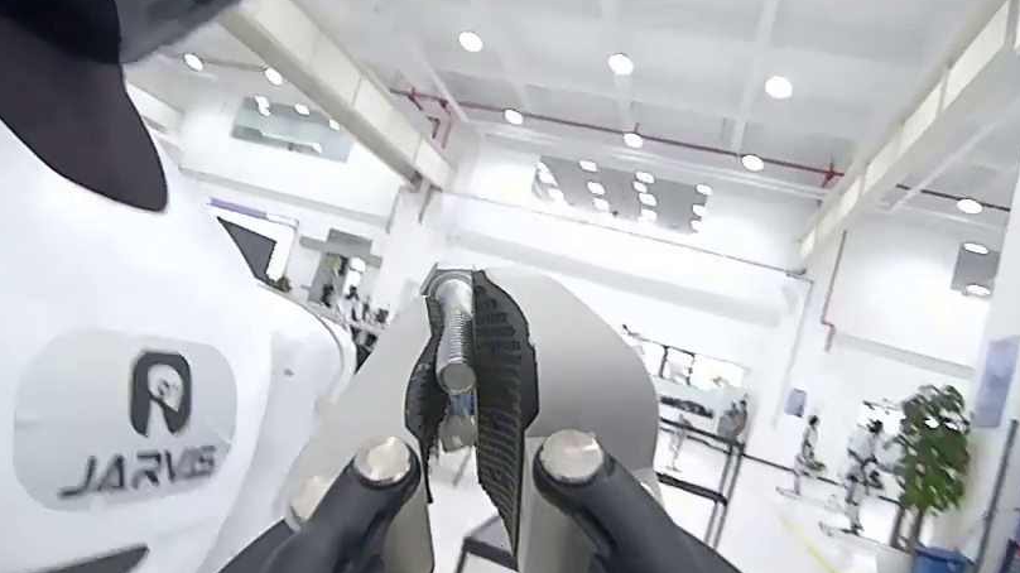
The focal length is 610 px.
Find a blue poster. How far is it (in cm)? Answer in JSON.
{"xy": [1004, 350], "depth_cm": 486.0}
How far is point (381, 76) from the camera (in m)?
8.737
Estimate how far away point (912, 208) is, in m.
8.045
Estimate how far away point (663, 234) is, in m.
8.658
